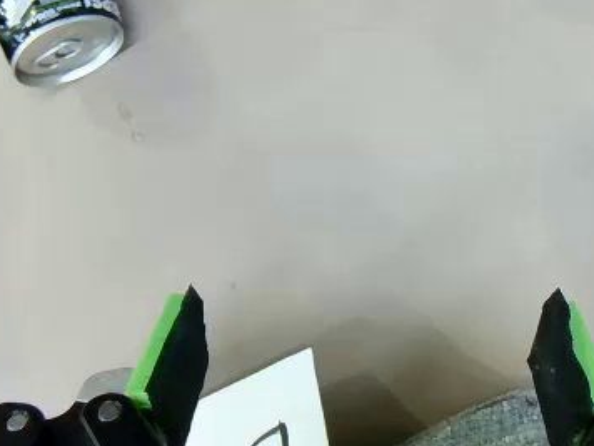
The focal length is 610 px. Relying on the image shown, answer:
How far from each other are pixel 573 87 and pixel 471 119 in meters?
0.04

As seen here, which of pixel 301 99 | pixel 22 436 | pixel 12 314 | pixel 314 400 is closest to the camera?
pixel 22 436

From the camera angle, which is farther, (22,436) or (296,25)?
(296,25)

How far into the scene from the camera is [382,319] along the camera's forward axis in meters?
0.24

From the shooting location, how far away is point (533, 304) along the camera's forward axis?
8.94 inches

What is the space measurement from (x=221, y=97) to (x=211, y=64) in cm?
1.6

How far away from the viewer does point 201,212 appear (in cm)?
25.4

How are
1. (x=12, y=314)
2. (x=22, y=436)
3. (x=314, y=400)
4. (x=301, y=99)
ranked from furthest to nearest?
(x=12, y=314) → (x=301, y=99) → (x=314, y=400) → (x=22, y=436)

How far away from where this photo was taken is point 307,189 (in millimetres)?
245

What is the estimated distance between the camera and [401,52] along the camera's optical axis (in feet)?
0.78

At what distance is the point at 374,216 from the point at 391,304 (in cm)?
3.6

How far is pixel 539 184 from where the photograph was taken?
22.6cm

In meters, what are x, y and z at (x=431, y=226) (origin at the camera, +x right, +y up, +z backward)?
(0.053, -0.002, -0.235)

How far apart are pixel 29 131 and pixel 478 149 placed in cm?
20.6

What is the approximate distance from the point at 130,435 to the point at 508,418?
152 millimetres

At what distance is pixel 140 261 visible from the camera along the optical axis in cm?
26.0

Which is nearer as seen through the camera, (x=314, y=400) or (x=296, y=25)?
(x=314, y=400)

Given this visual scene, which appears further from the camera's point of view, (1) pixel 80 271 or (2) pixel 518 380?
(1) pixel 80 271

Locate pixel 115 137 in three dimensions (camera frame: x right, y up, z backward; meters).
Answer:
(-0.082, 0.037, -0.262)

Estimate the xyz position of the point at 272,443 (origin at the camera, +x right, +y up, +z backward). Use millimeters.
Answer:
(-9, -77, -201)

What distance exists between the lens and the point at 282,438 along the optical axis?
7.88 inches

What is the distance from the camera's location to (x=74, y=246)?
0.27 m

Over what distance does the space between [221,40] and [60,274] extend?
13.0 cm
